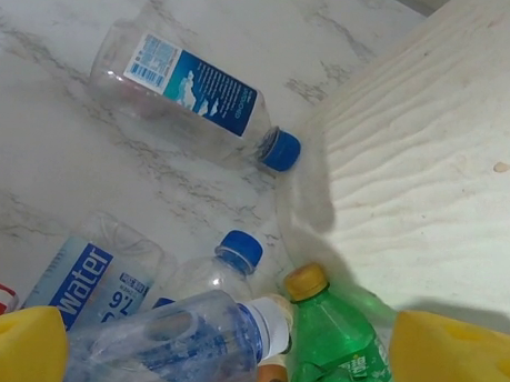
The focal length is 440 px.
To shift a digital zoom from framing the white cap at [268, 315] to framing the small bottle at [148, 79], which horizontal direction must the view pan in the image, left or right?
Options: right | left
left
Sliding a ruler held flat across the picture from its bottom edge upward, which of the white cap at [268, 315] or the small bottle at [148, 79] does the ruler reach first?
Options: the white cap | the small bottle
the white cap
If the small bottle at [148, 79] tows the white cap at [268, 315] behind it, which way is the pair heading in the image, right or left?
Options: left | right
left
